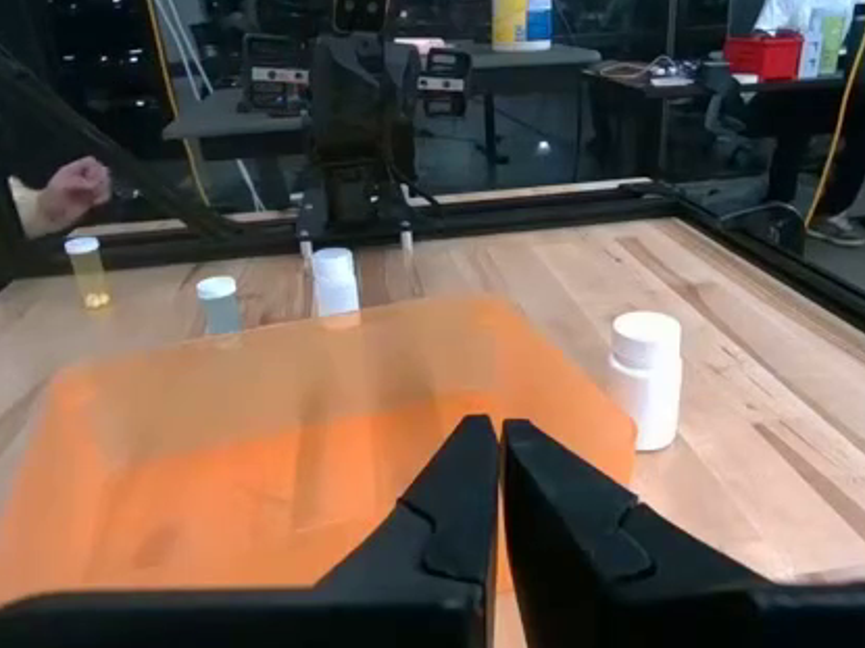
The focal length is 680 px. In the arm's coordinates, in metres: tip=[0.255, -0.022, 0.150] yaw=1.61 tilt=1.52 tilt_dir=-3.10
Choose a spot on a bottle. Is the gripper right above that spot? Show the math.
Bottle: at (645, 342)
Where the gripper would land: below the image
Error right in the image: about 0.087 m
Error up in the image: about 0.228 m
Image right, in the arm's axes = (cos(yaw), sin(yaw)) = (cos(1.61), sin(1.61)) = (-0.039, 0.999)
Image up, in the arm's axes = (-sin(yaw), cos(yaw)) = (-0.999, -0.039)
Move = error right * image right + error up * image up = 0.087 * (-0.039, 0.999) + 0.228 * (-0.999, -0.039) = (-0.231, 0.078) m
Target = tip + move = (0.255, -0.022) + (-0.231, 0.078) = (0.024, 0.056) m
Distance to move = sqrt((-0.231)^2 + 0.078^2) = 0.244 m
Lined up (within 0.02 m)? 0.244 >= 0.02, so no
